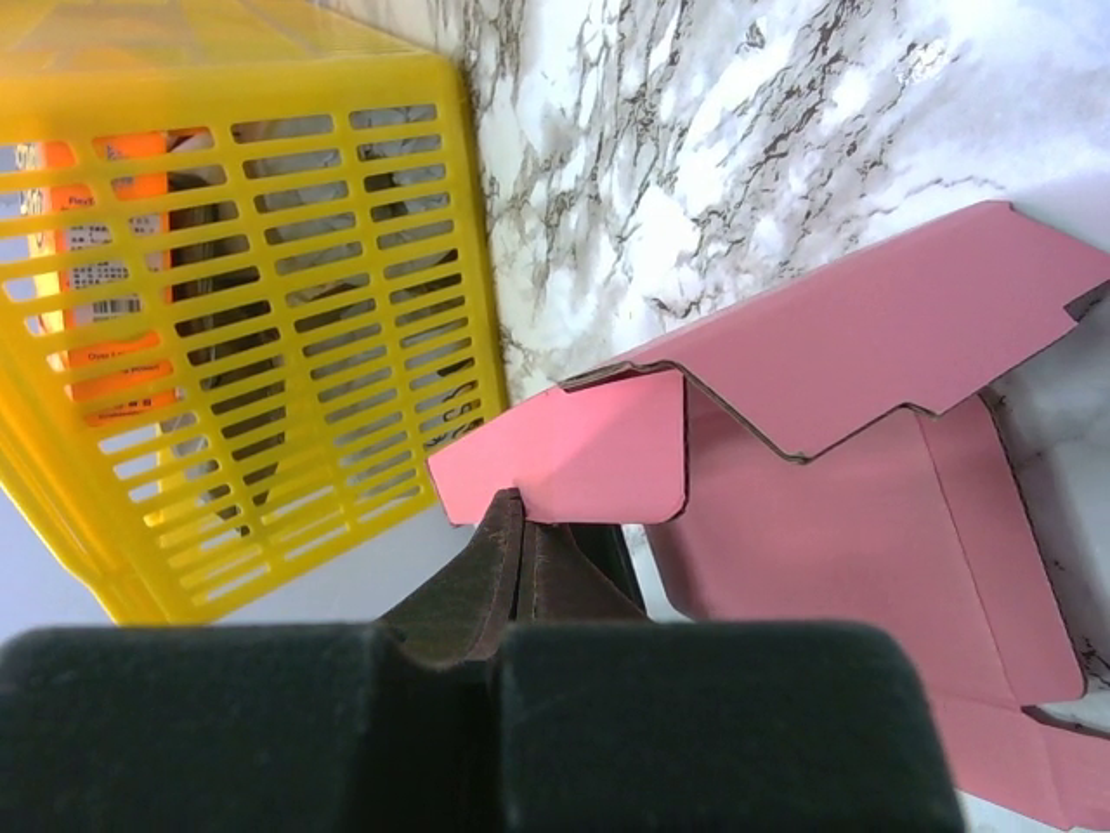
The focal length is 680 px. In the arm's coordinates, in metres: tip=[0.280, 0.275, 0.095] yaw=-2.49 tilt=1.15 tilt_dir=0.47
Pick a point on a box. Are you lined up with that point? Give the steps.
Box: at (573, 455)
Going straight down, the gripper lands at: (824, 407)
Offset right in the picture: about 0.013 m, ignoring height (the point only appears left of the landing spot because of the viewpoint)
Offset up in the picture: about 0.025 m, ignoring height (the point only appears below the landing spot because of the viewpoint)
Picture right, in the arm's axes = (cos(yaw), sin(yaw)) = (cos(-2.49), sin(-2.49)) = (-0.795, -0.606)
Picture up, in the arm's axes = (-sin(yaw), cos(yaw)) = (0.606, -0.795)
Move = offset right * picture right + offset up * picture up = 0.013 * (-0.795, -0.606) + 0.025 * (0.606, -0.795) = (0.005, -0.028) m
Target = tip + move = (0.280, 0.275) + (0.005, -0.028) = (0.285, 0.247) m
Distance to move = sqrt(0.005^2 + (-0.028)^2) = 0.028 m
Lined up (within 0.02 m)? 0.028 >= 0.02, so no
